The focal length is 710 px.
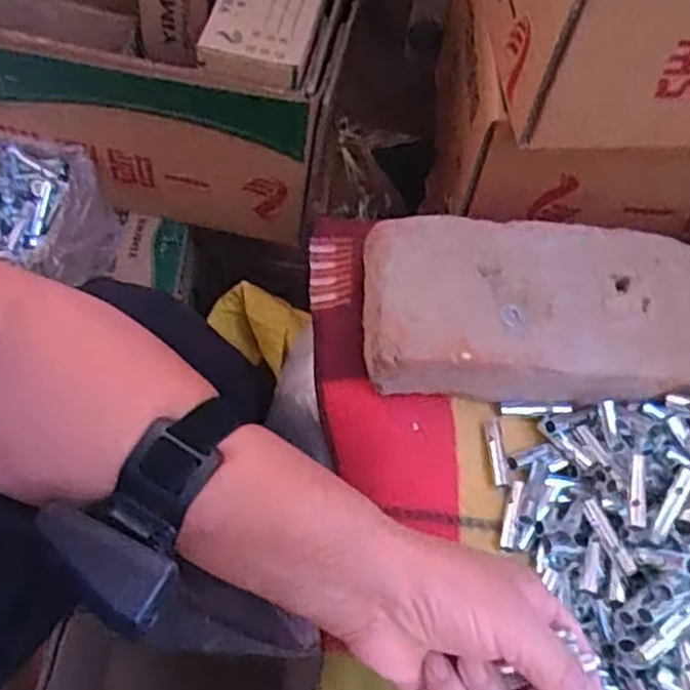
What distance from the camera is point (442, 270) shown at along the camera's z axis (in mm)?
451

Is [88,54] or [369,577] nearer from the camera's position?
[369,577]

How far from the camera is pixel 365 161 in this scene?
3.884 feet

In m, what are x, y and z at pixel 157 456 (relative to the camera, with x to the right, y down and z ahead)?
(-0.085, 0.051, 0.311)

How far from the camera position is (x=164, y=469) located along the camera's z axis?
30.7cm

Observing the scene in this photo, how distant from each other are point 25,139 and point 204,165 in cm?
16.1

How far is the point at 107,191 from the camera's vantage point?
2.130 ft

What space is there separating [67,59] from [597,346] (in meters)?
0.433

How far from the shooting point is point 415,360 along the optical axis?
419 millimetres

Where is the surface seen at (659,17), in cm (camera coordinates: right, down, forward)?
(16.6, -17.3, 39.8)

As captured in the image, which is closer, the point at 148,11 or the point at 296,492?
the point at 296,492

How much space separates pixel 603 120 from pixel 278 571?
33.6cm

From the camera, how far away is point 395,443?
440 mm

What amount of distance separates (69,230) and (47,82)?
0.115 m

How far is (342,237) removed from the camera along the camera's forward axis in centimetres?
52.9

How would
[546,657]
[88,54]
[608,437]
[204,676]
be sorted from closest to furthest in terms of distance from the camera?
[546,657] < [608,437] < [88,54] < [204,676]

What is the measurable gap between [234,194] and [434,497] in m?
0.336

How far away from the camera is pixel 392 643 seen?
31.5 cm

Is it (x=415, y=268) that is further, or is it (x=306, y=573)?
(x=415, y=268)

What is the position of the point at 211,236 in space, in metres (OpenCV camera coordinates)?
(-0.149, -0.119, 0.777)

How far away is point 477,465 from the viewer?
0.440 meters

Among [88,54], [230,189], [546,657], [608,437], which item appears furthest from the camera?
[230,189]
